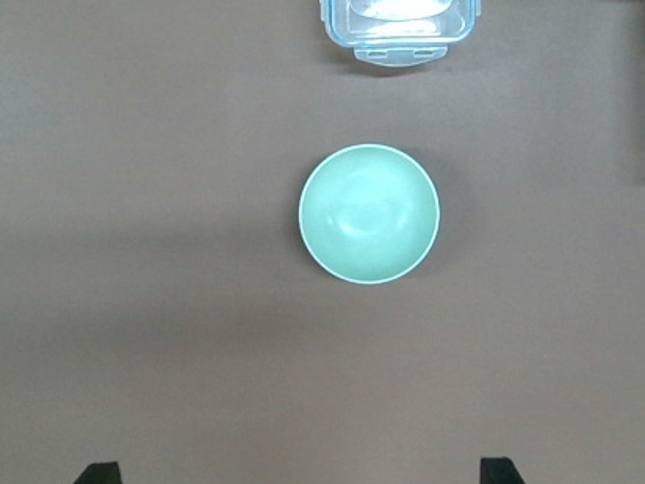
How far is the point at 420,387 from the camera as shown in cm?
64.5

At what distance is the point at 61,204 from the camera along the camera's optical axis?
2.092ft

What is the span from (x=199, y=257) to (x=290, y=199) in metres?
0.114

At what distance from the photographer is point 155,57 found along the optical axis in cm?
60.9

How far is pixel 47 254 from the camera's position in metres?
0.647

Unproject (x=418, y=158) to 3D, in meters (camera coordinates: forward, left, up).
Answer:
(0.615, -0.098, 0.084)

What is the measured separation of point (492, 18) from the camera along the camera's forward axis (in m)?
0.585

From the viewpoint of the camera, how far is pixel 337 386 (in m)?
0.651

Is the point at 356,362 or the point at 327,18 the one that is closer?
the point at 327,18

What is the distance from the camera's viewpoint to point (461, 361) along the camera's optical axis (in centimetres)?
63.9

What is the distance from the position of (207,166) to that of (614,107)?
0.413 metres

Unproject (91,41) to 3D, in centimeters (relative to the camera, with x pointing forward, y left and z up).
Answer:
(60.9, 22.9, 19.9)

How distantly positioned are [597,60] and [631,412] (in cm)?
37.0

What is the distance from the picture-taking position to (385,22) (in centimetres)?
53.4

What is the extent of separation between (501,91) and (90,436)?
1.881ft

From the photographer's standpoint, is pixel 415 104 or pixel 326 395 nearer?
pixel 415 104

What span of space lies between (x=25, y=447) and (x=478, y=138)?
0.597 m

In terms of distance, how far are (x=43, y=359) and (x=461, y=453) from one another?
0.467m

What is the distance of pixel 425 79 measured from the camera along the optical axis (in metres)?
0.601

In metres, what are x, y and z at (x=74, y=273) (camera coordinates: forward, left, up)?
(0.648, 0.262, -0.033)

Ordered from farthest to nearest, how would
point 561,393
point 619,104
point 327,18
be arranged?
point 561,393 > point 619,104 > point 327,18

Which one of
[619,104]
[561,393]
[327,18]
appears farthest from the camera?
[561,393]

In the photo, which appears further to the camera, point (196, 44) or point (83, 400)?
point (83, 400)
